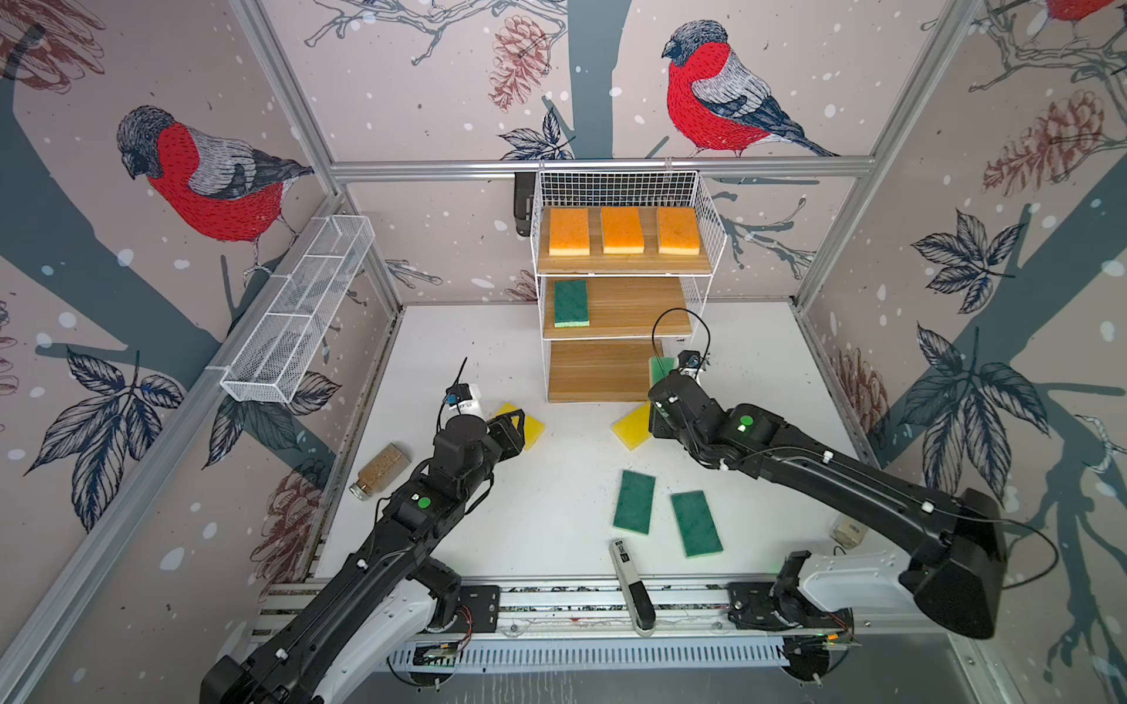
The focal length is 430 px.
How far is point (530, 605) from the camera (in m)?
0.764
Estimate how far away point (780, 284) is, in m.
1.219
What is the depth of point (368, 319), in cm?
116.5
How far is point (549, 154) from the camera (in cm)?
96.1
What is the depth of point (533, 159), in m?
0.965
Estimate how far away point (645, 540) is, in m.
0.816
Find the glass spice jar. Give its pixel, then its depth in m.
(387, 465), 0.878 m
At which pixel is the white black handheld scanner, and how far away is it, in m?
(642, 613), 0.693 m
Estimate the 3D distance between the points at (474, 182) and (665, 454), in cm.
76.0
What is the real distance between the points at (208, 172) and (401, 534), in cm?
63.8
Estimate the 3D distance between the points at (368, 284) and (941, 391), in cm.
132.3
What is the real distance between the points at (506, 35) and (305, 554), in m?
1.082
